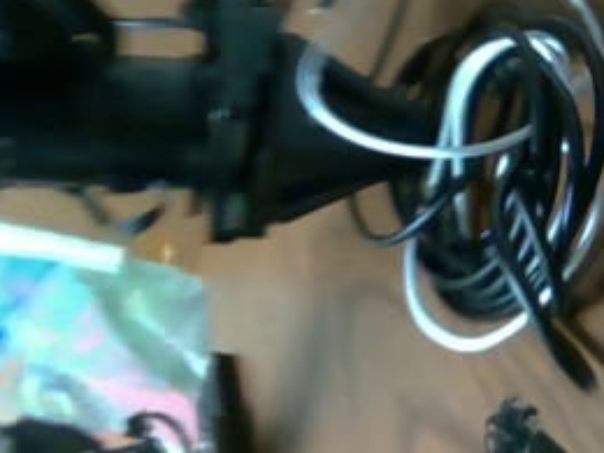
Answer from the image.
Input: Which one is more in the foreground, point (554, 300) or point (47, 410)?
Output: point (554, 300)
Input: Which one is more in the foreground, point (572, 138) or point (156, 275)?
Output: point (572, 138)
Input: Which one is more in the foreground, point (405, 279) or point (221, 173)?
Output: point (221, 173)
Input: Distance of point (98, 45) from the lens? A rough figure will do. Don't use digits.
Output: twenty-nine centimetres
